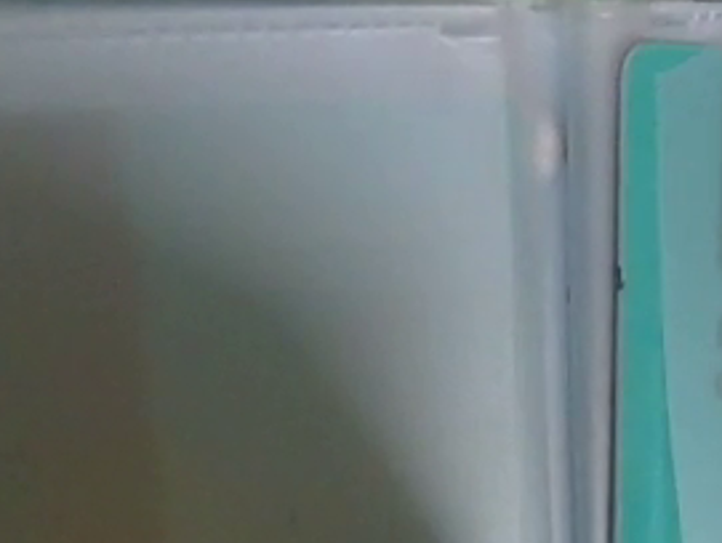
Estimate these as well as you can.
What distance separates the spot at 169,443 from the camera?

8.1 cm

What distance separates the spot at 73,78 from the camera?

7.5 cm

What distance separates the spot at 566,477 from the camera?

10.0 cm

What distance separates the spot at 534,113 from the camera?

9.4 cm

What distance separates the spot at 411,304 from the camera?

8.9 cm

